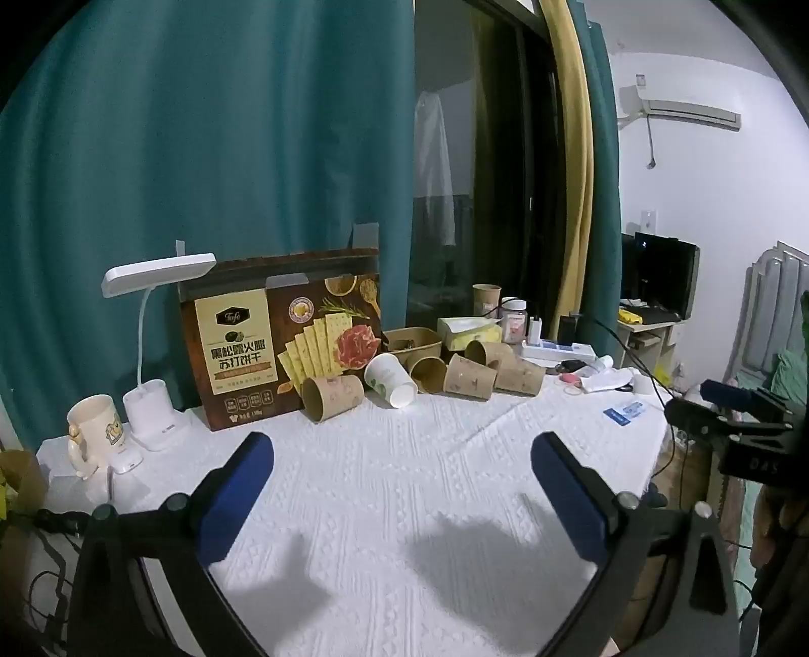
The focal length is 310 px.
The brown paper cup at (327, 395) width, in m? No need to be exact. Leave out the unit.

0.06

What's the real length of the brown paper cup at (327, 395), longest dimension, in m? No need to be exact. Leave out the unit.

0.10

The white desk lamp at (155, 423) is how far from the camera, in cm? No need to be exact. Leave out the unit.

38

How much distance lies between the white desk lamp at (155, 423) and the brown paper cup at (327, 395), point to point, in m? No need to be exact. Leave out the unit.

0.31

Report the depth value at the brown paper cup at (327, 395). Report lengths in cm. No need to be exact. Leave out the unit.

46

